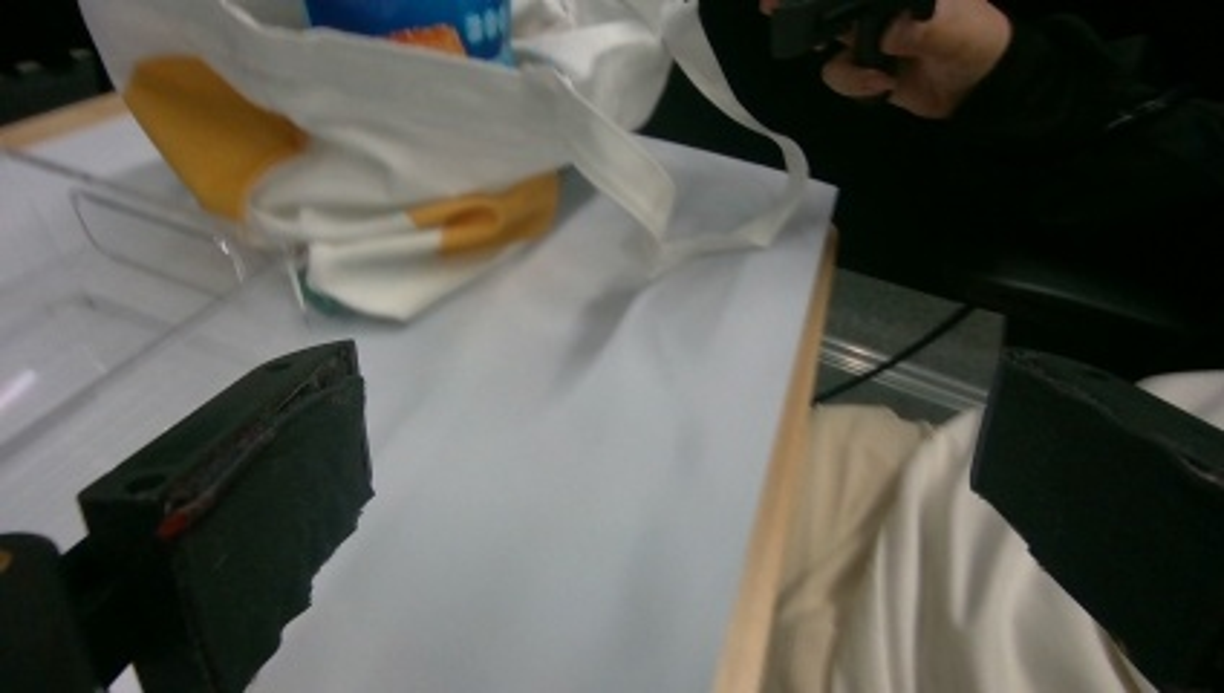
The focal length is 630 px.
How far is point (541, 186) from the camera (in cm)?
36.0
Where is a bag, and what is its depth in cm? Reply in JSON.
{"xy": [376, 151], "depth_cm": 28.6}
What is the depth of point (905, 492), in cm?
30.7
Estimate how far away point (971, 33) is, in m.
0.331
